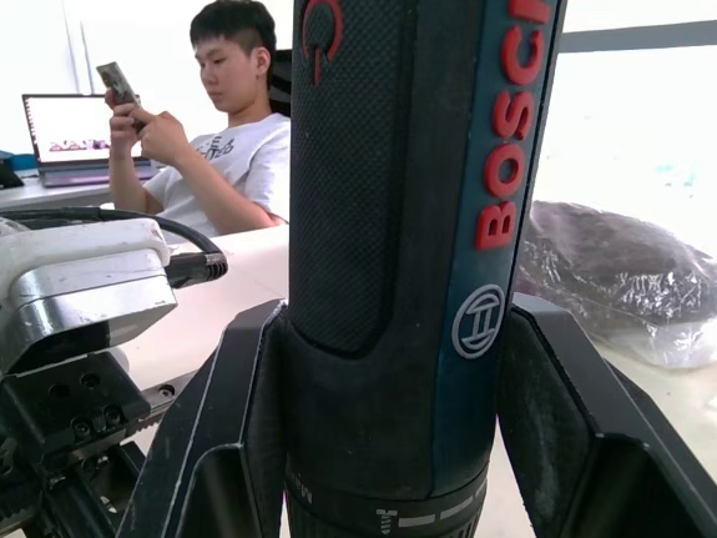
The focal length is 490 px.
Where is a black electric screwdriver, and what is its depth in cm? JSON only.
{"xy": [422, 94], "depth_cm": 5.7}
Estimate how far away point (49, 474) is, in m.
0.14
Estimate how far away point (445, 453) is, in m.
0.07
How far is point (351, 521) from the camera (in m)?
0.08
